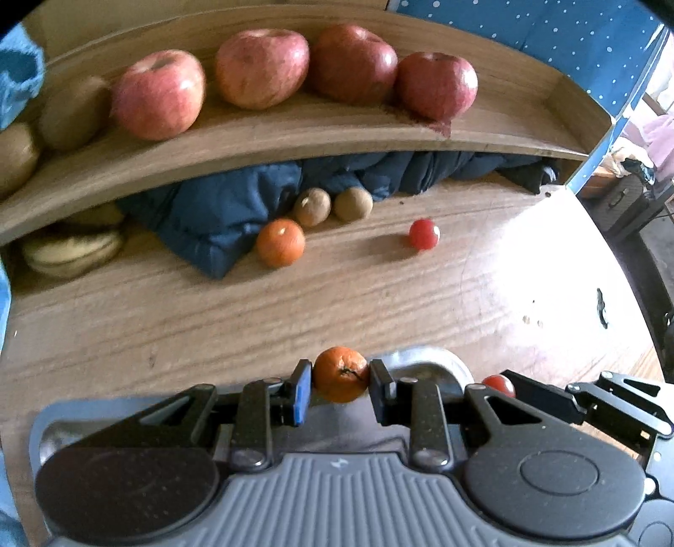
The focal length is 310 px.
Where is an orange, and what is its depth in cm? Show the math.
Position in the image: (279, 244)
Edges: (259, 254), (303, 231)
Span in the image = sqrt((303 - 259)**2 + (254 - 231)**2) = 50 px
True span ~ 3.3 cm
Distance = focal length * true span / span in the image = 310 * 3.3 / 50 = 20.5 cm
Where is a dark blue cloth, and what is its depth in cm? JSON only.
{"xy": [209, 219], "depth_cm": 18.9}
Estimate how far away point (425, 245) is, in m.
0.23
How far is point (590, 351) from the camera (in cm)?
23.0
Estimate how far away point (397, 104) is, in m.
0.22
